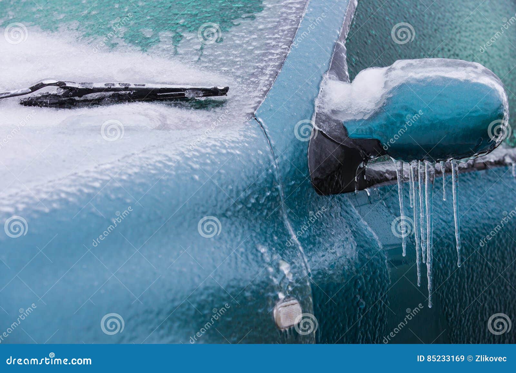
Query: How far does the camera sit from the icicle seen at (430, 222) (m)?
Result: 1.161 m, roughly.
Query: How far does the camera sit from point (343, 69) (m)?
Result: 1.168 m, roughly.
Query: How far does the camera sit from the mirror housing (m)?
Result: 1.011 m, roughly.
Query: How far does the camera sit from point (186, 48) (m)?
Result: 1.210 m, roughly.
Query: How far does the camera sit from point (474, 47) (m)?
Result: 1.429 m, roughly.
Query: How far does the camera sit from point (443, 226) (m)?
Result: 1.209 m, roughly.
